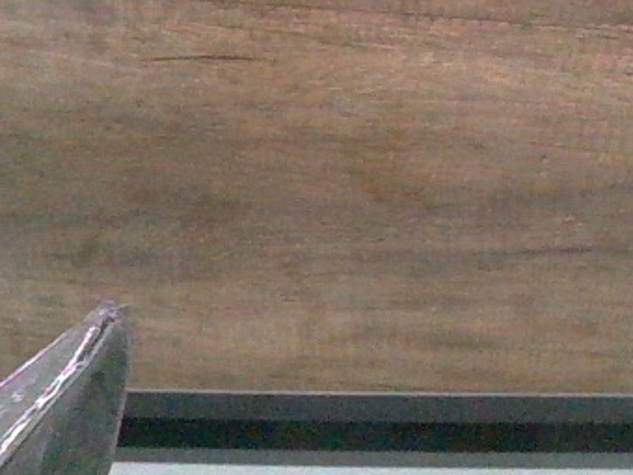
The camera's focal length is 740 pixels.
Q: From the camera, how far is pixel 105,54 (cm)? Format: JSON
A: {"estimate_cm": 44.5}
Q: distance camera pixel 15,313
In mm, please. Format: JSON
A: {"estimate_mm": 567}
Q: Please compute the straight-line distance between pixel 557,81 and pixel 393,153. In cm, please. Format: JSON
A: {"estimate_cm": 11.0}
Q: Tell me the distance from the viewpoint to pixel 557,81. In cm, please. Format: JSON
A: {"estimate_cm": 43.1}
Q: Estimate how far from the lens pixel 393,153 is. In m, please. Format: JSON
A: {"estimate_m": 0.468}
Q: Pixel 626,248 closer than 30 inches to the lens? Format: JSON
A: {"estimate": true}
